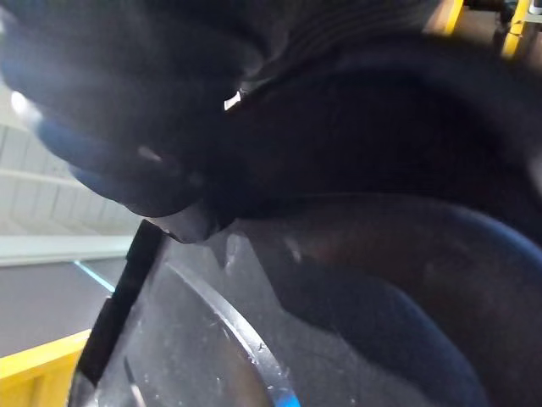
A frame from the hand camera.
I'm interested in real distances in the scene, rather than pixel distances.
Tell me the distance between pixel (532, 332) and pixel (384, 41). A rough figure will do.
The distance separating pixel (532, 332) and pixel (384, 41) is roughly 123 millimeters.
Tell me the distance between pixel (517, 343) and pixel (347, 13). A rough figure will do.
The distance separating pixel (517, 343) and pixel (347, 13) is roughly 134 millimeters.
Tell me the distance between pixel (173, 182) and pixel (161, 103). A rough figure will do.
The distance separating pixel (173, 182) and pixel (161, 103) is roughly 24 millimeters.
Depth to pixel (173, 182), please. A rough figure will do.
The camera sees pixel (173, 182) at a depth of 72 millimeters.
Does pixel (532, 332) fall at a range of less than 60 millimeters from the camera? Write 1 for yes and 0 for no.
0
Pixel (517, 343): less than 70 millimeters from camera? Write 1 for yes and 0 for no.
0
